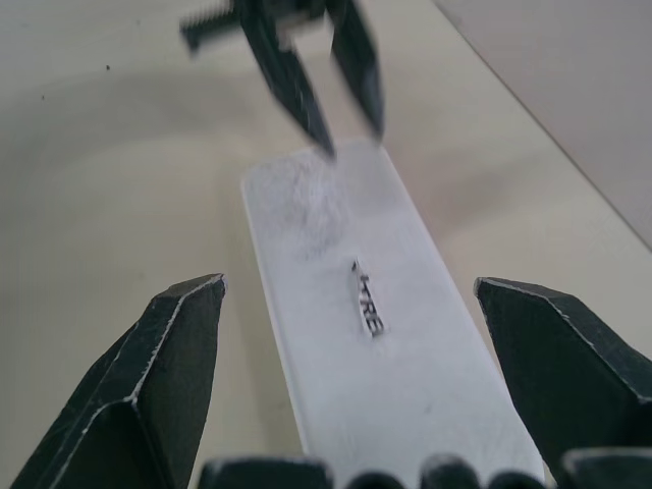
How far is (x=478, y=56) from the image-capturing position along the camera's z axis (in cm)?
33.4

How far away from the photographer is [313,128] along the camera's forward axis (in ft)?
0.596

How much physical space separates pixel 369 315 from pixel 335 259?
3.8 cm

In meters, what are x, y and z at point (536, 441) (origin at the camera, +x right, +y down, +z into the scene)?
(0.042, 0.039, 0.079)

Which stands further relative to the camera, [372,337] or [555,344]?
[372,337]

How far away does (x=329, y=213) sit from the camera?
24.3cm

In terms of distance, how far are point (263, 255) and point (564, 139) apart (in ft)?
0.751

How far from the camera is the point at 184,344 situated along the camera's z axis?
0.239 ft

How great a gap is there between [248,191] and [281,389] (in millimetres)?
123

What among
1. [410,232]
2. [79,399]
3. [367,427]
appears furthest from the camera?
[410,232]

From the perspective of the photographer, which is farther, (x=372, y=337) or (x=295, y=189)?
(x=295, y=189)

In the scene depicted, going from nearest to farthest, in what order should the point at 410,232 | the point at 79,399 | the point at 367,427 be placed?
the point at 79,399
the point at 367,427
the point at 410,232

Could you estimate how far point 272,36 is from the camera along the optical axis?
184 millimetres

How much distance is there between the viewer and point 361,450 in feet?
0.588

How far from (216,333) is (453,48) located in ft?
1.106

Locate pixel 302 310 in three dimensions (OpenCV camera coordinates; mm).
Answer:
(-11, 34, 213)

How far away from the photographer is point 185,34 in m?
0.202

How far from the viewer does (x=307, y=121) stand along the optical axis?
0.599 feet

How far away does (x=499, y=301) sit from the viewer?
0.091 m

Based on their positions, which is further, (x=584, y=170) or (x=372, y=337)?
(x=584, y=170)

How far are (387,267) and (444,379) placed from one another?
0.209ft

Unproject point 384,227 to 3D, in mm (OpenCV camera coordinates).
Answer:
(36, -10, 234)

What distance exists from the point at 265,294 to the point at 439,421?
0.105m
